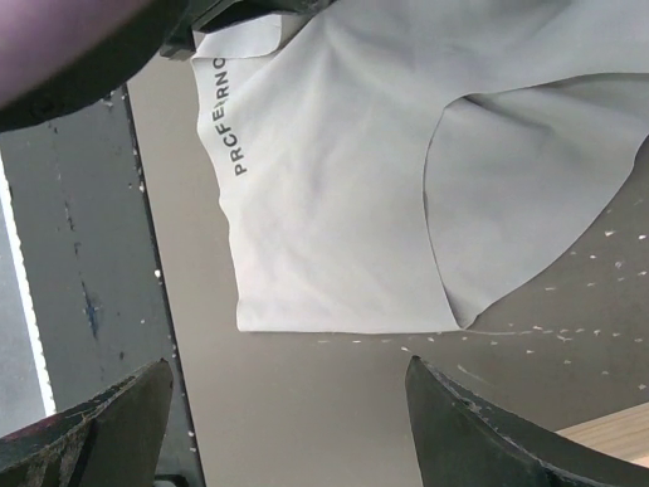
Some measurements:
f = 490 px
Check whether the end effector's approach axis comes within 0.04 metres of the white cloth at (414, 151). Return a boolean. False
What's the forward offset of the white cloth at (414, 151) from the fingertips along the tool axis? 4.9 inches
